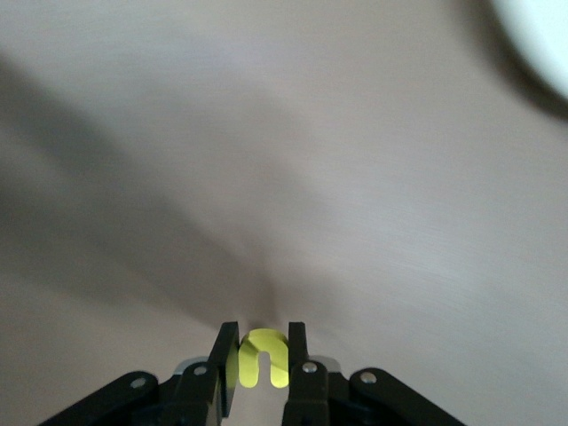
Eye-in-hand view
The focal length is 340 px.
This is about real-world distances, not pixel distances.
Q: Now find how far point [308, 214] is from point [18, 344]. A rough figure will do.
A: 17 cm
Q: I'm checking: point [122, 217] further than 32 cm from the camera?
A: no
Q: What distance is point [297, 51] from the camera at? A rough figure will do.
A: 17 cm
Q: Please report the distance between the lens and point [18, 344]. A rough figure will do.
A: 18 cm
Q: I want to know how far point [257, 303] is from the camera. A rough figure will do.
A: 18 cm
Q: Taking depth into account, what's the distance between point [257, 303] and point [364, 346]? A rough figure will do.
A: 6 cm
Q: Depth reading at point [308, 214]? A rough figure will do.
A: 18 cm
